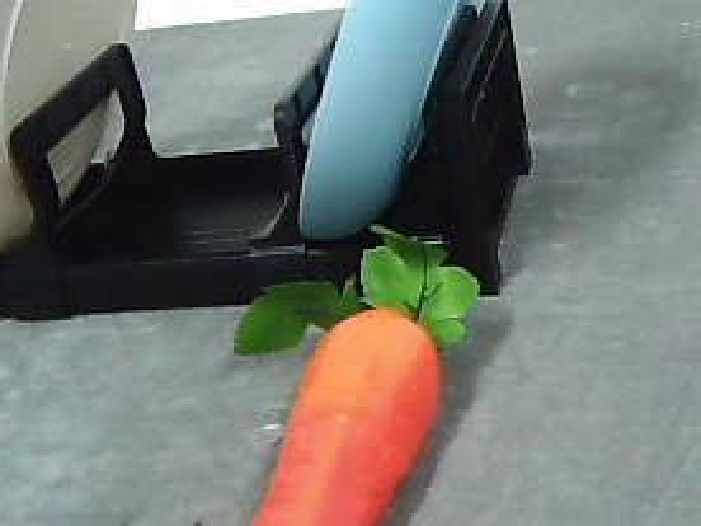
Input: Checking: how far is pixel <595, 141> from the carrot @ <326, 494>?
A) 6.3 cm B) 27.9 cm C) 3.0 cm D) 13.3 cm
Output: B
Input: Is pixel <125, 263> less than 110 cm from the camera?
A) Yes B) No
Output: A
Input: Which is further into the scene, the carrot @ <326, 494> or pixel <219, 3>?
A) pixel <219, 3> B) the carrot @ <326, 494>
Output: A
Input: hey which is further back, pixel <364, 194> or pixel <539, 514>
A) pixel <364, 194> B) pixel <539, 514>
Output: A
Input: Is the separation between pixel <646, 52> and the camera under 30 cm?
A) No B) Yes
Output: A
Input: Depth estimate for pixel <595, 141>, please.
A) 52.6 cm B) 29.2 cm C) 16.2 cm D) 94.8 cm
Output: A
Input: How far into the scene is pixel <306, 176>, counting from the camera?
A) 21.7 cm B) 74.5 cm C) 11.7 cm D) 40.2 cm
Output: D
